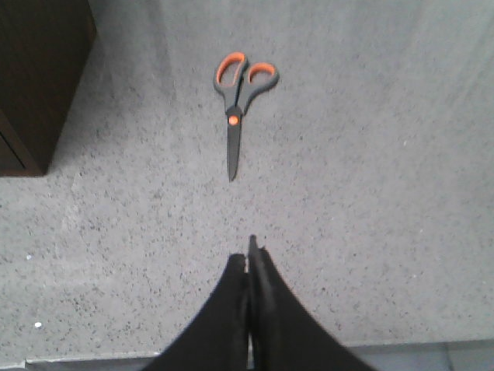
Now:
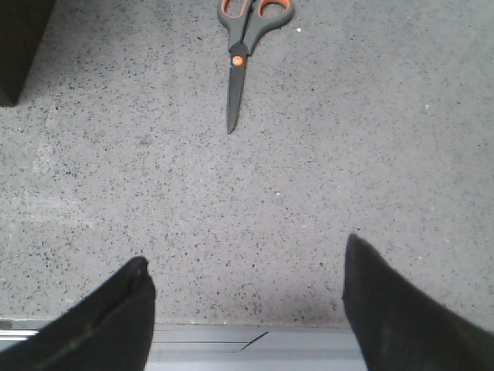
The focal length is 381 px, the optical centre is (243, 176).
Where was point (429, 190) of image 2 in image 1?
[416, 214]
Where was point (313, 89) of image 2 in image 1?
[301, 138]
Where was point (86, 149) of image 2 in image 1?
[107, 206]
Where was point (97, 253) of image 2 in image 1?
[120, 295]
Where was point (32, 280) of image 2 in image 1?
[64, 323]
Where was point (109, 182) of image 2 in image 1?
[128, 232]
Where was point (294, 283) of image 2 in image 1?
hidden
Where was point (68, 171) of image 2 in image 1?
[92, 226]
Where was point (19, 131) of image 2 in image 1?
[49, 196]
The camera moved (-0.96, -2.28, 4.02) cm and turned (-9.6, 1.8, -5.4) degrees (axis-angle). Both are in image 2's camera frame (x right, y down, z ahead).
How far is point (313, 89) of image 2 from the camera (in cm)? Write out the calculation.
Match in image 1: (301, 138)
Lens distortion: small
Without the rotation = (301, 138) rotated by (9.6, -1.8, 5.4) degrees = (297, 78)
Shift in x = 297 − 313 = -16 px
Pixels from centre = 297 − 243 = 54 px
Depth = (focal length × move right − pixels from centre × move ahead) ÷ shift = (381 × (-0.96) − 54 × 4.02) ÷ (-16) = (-365.76 − 217.08) ÷ (-16) = -582.84 ÷ (-16) = 36.4 cm
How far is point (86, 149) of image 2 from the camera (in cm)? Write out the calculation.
Match in image 1: (107, 206)
Lens distortion: small
Without the rotation = (107, 206) rotated by (9.6, -1.8, 5.4) degrees = (94, 128)
Shift in y = 128 − 149 = -21 px
Pixels from centre = 128 − 176 = -48 px
Depth = (focal length × move down − pixels from centre × move ahead) ÷ shift = (381 × (-2.28) − (-48) × 4.02) ÷ (-21) = (-868.68 − (-192.96)) ÷ (-21) = -675.72 ÷ (-21) = 32.2 cm
